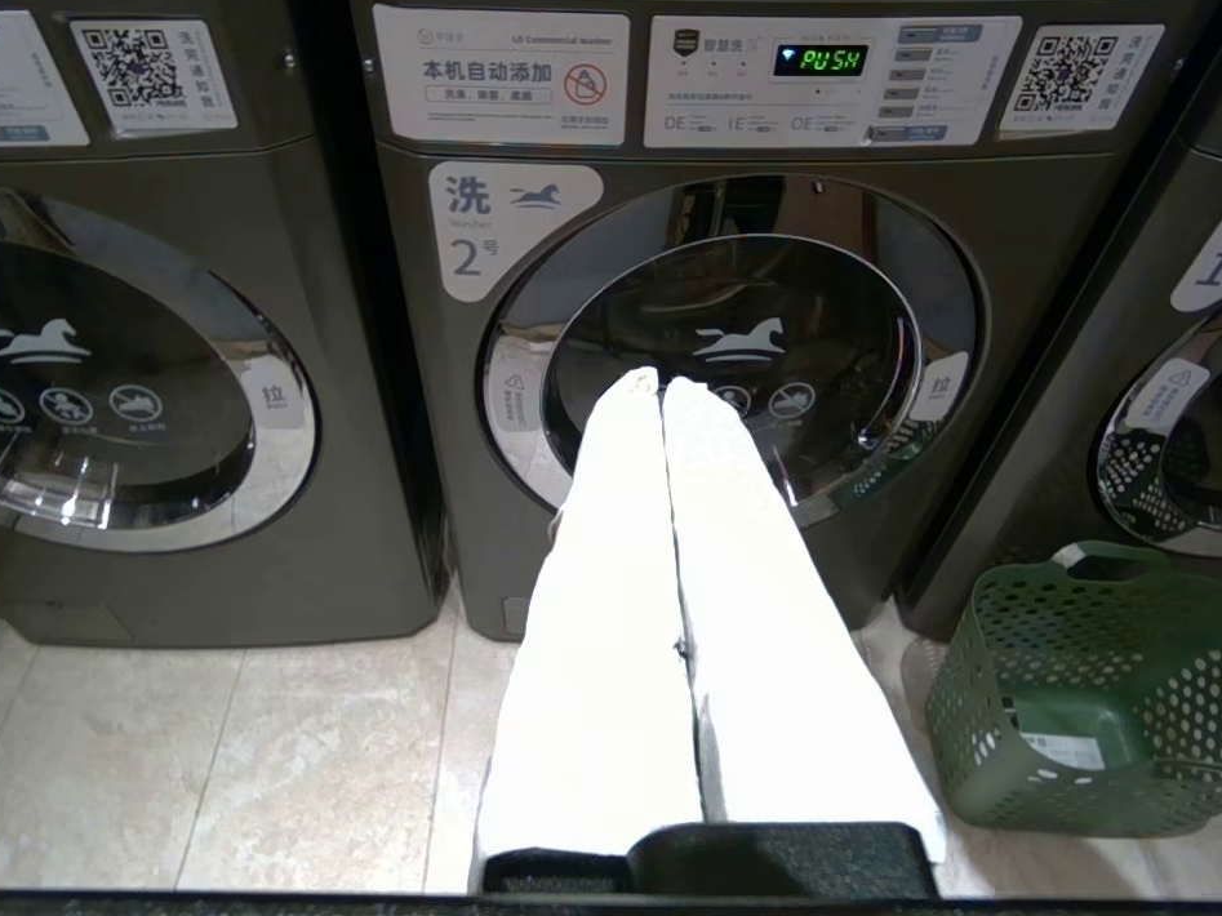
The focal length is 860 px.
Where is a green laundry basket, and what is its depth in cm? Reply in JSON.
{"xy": [1124, 714], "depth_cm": 129.5}
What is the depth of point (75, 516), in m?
1.06
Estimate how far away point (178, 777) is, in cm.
125.3
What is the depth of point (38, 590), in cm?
123.7
